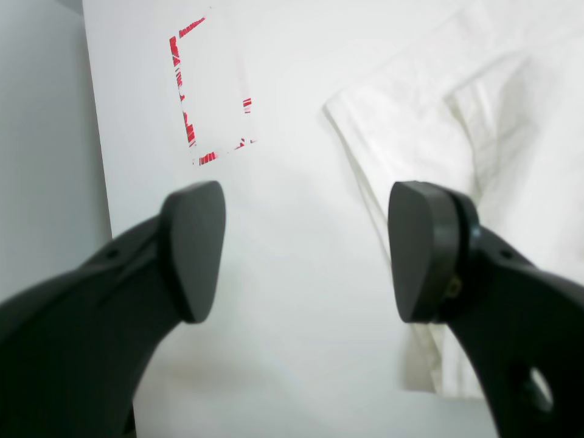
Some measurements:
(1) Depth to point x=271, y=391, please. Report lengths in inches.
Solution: 11.1 inches
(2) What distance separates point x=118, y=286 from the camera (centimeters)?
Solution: 7.4 centimeters
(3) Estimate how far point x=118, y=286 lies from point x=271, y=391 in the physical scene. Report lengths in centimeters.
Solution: 24.8 centimeters
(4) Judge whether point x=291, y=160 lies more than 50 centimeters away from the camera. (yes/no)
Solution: no
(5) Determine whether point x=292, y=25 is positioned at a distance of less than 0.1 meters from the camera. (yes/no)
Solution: no
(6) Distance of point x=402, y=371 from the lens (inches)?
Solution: 8.9 inches
